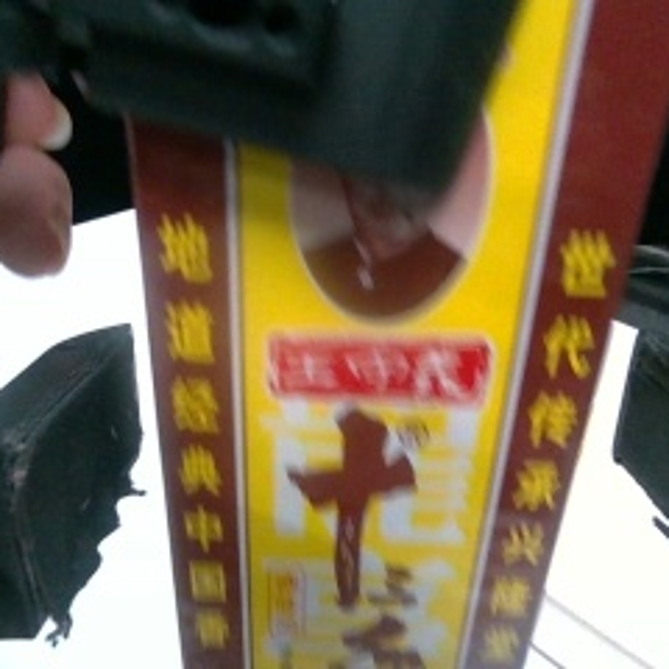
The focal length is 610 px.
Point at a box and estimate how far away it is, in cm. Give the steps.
Pixel: (380, 313)
Edge pixels: (151, 338), (606, 331)
Size in the image = √((606 − 151)² + (338 − 331)²) = 455 px
Real size ≈ 4.9 cm
Depth = focal length × real size / size in the image = 610 × 4.9 / 455 = 6.6 cm
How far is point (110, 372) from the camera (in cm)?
9.3
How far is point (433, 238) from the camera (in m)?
0.060
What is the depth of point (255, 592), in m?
0.081
